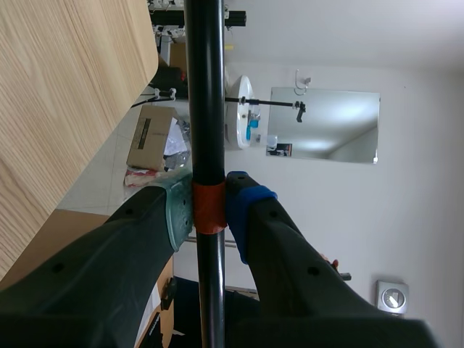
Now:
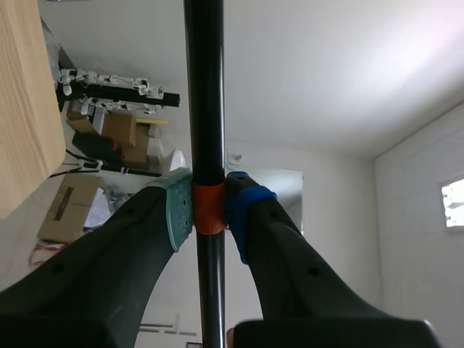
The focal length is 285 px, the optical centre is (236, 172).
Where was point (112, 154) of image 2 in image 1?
[181, 83]
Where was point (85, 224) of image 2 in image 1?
[164, 152]
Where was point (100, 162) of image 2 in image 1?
[174, 90]
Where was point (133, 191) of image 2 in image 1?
hidden
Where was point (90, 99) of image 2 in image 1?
[157, 27]
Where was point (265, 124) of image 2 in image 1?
[339, 39]
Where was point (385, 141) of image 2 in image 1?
out of view
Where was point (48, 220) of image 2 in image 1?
[133, 149]
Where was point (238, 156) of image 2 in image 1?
[307, 79]
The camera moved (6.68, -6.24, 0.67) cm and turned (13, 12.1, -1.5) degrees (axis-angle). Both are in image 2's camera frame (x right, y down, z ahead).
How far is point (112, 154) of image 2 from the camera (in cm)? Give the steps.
In image 1: (181, 83)
Lens distortion: small
Corrected for the turn = (181, 83) rotated by (-13, -12.1, 1.5) degrees = (120, 145)
Shift in y = 145 - 154 = -9 px, too small to triangulate
Depth ≈ 211.7 cm
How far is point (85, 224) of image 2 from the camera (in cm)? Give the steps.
In image 1: (164, 152)
Lens distortion: small
Corrected for the turn = (164, 152) rotated by (-13, -12.1, 1.5) degrees = (94, 215)
Shift in x = 94 - 85 = 9 px, too small to triangulate
Depth ≈ 181.5 cm
